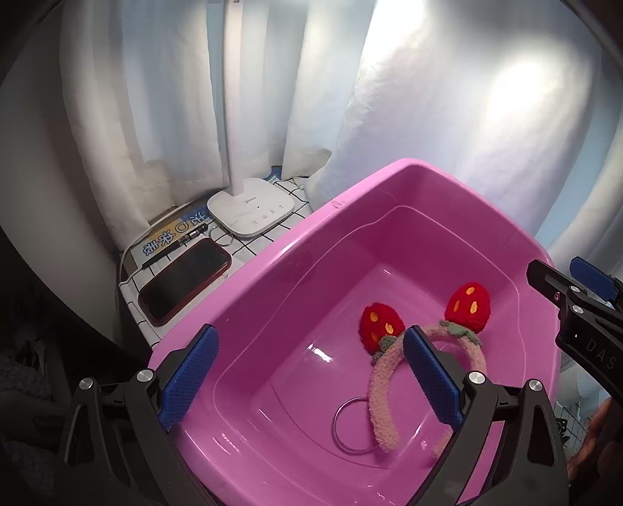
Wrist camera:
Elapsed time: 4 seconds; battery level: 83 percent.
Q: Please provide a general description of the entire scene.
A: A large pink plastic tub holds a fuzzy pink headband decorated with two red strawberries, along with a thin ring-shaped item. Beside the tub, a dark phone and the white base of a lamp rest on a white surface with a black grid pattern, in front of pale curtains. Black gripper jaws with blue pads are visible in the foreground.
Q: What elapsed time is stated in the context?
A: The stated elapsed time is 4 seconds.
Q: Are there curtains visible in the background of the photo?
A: Yes, pale curtains are visible in the background.
Q: I want the one farther from the camera, the yellow-blue booklet seen at x=168, y=238 or the pink plastic tub seen at x=273, y=273.
A: the yellow-blue booklet
Q: If you measured from the camera, would the dark phone seen at x=185, y=286 or the pink fuzzy headband seen at x=384, y=397 be closer?
A: the pink fuzzy headband
Q: Is the point at x=120, y=148 more remote from the camera than the point at x=168, y=216?
A: nope
Q: distance between the point at x=439, y=268 and the point at x=306, y=396, in m?
A: around 0.250 meters
